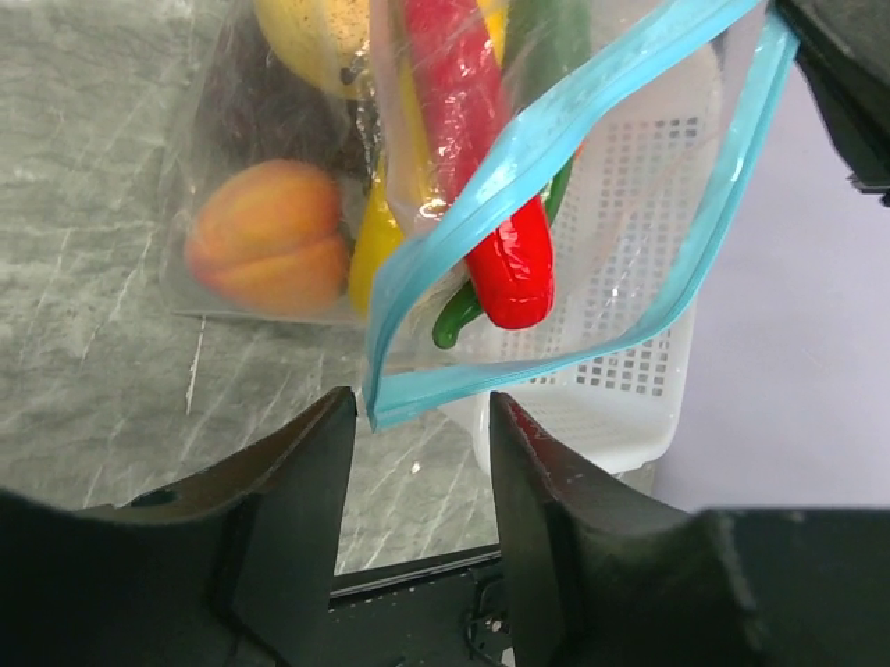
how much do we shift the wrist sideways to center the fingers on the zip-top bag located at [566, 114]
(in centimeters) Right 3.6 cm
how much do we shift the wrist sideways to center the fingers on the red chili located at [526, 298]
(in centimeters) Right 3.2 cm
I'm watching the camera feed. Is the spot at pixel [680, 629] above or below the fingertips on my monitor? Below
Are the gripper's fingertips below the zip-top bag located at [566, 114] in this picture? Yes
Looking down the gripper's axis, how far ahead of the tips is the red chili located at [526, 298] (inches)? Approx. 1.6 in
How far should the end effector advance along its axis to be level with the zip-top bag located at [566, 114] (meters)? Approx. 0.045 m
